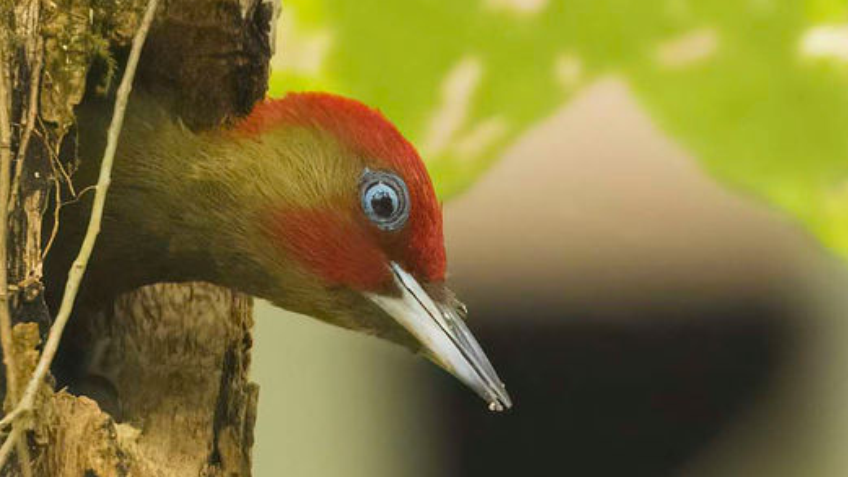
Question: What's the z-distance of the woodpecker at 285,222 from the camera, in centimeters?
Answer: It's roughly 41.4 cm from the lens.

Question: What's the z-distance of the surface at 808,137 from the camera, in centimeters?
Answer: It's roughly 42.8 cm from the lens.

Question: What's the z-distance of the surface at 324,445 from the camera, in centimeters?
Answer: It's roughly 64.7 cm from the lens.

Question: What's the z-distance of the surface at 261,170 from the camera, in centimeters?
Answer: It's roughly 41.5 cm from the lens.

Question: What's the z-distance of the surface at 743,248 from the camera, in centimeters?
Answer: It's roughly 65.2 cm from the lens.

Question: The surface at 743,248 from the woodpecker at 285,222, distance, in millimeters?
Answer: I'd say 256 mm.

